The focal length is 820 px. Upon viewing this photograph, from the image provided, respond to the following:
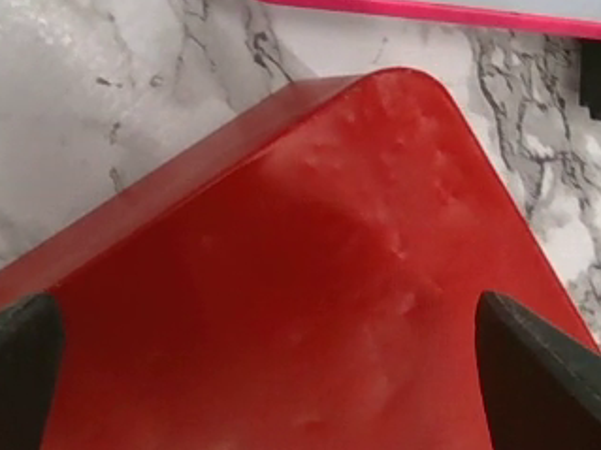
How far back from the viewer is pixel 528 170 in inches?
10.09

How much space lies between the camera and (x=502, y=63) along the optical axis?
0.248m

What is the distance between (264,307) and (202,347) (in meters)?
0.016

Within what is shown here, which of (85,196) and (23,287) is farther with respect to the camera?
(85,196)

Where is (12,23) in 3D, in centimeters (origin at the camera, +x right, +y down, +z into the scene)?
(-7.3, -5.1, 20.4)

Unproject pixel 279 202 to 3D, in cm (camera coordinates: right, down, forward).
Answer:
(-0.5, -0.5, 18.5)

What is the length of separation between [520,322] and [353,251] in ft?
0.230

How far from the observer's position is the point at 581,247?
26.6cm

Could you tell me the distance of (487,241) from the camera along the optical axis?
0.662ft

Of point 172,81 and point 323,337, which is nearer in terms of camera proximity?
point 323,337

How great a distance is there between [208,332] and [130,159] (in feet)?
0.199

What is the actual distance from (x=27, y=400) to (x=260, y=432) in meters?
0.068

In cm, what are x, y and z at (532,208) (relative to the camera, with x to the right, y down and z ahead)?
(7.3, -0.5, 25.8)

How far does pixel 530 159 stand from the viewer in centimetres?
25.6

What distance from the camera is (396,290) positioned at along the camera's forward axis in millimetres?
195

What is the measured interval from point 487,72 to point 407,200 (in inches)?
2.87

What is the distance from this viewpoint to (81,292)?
17.2 cm

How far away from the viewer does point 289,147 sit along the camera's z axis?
18.4cm

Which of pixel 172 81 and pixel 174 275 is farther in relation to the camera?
pixel 172 81

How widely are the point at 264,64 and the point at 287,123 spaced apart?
0.046 m

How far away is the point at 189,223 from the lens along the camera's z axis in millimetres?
178
